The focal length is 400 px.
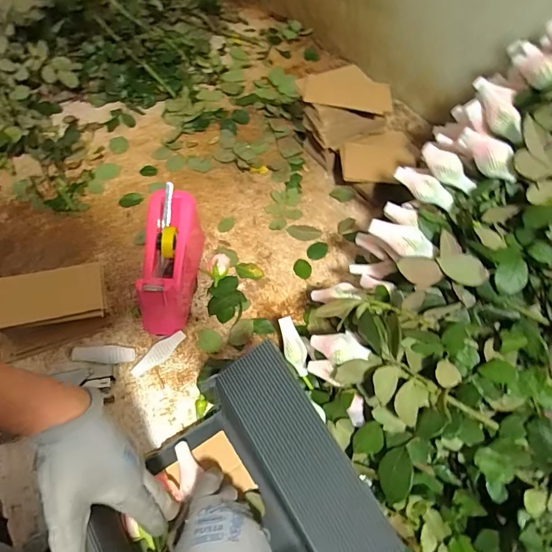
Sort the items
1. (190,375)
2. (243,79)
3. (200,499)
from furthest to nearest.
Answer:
1. (243,79)
2. (190,375)
3. (200,499)

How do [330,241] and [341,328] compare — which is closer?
[341,328]

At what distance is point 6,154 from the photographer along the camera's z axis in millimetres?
754

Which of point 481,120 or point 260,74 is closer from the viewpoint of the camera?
point 481,120

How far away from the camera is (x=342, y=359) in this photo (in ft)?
1.61

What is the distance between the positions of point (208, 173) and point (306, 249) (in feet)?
0.83

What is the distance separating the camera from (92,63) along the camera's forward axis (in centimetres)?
88.4

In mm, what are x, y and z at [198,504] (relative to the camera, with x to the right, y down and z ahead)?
(-77, 225, 400)

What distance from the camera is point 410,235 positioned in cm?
46.9

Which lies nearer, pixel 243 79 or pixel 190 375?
pixel 190 375

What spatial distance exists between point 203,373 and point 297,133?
54.1 cm

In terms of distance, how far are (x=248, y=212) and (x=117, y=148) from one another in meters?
0.30

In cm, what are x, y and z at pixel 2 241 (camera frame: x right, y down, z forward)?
(-47.1, -5.9, 69.7)

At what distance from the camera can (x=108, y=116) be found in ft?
2.75

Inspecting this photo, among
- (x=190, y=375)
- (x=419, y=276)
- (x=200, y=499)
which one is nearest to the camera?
(x=200, y=499)

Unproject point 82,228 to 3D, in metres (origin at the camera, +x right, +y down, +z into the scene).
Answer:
(-0.333, -0.083, 0.699)

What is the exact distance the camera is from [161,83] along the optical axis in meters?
0.88

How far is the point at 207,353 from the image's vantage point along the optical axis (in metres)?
0.60

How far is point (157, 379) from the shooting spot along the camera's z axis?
575 millimetres

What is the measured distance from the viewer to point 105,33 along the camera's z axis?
33.48 inches

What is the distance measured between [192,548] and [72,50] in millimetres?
1005

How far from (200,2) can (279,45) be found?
0.828 ft

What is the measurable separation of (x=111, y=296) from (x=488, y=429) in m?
0.55
